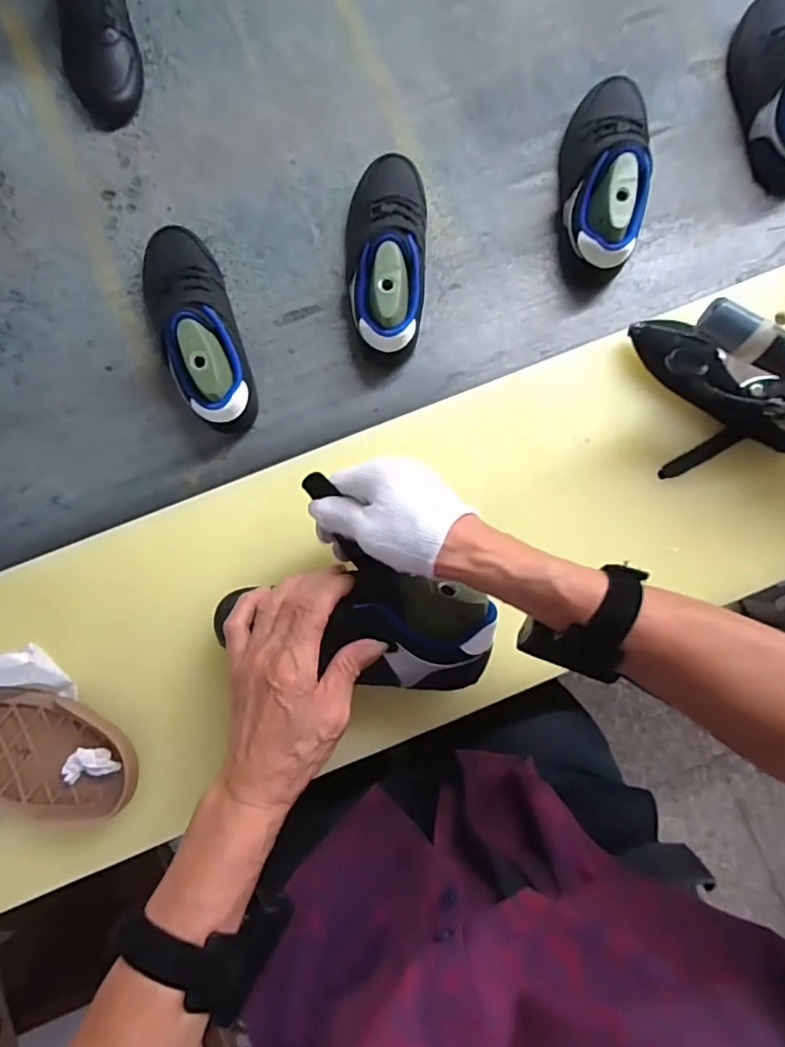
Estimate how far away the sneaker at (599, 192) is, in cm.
53.4
